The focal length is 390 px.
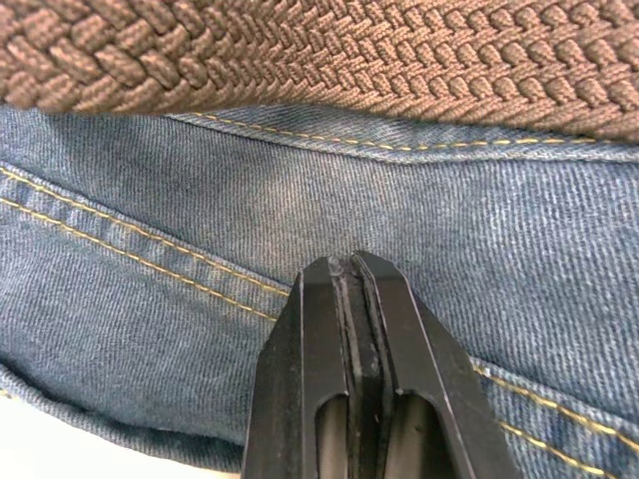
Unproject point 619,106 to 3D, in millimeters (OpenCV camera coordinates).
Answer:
(59, -25, 75)

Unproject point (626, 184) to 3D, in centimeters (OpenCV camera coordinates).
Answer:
(6.4, -1.1, 8.0)

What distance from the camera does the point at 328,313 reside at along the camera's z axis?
2.67 inches

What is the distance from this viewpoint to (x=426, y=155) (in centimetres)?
9.4

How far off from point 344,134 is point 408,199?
24 mm

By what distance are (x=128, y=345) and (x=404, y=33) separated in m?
0.103

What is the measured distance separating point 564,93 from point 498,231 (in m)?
0.031

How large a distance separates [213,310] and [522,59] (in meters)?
0.090

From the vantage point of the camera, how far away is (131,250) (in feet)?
0.352

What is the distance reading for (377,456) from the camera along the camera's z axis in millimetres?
64

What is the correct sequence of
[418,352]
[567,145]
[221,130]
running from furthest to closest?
1. [221,130]
2. [567,145]
3. [418,352]

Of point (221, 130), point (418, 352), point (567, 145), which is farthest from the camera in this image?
point (221, 130)

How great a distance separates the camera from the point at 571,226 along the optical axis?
0.267 feet

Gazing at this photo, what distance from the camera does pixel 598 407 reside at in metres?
0.074

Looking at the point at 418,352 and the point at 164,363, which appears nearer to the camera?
the point at 418,352

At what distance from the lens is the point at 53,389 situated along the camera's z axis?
10.2 cm

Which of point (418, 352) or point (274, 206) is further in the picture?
point (274, 206)

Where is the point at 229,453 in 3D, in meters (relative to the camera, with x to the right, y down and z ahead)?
(-0.021, 0.053, 0.094)

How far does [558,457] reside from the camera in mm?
73

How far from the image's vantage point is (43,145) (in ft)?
0.364

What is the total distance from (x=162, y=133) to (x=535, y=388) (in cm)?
11.1

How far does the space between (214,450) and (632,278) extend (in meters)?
0.099
